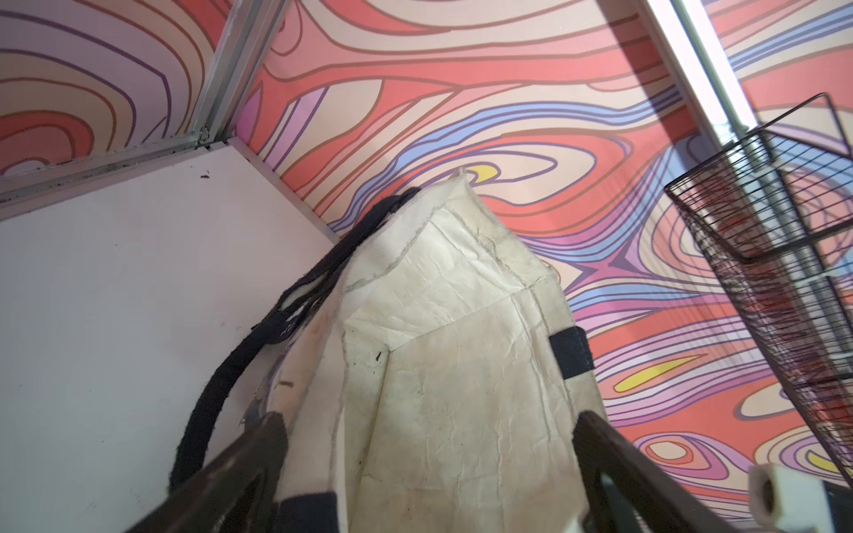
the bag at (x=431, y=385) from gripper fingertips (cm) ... 23.1
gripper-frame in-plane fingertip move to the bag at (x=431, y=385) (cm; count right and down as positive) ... [0.4, 16.3]
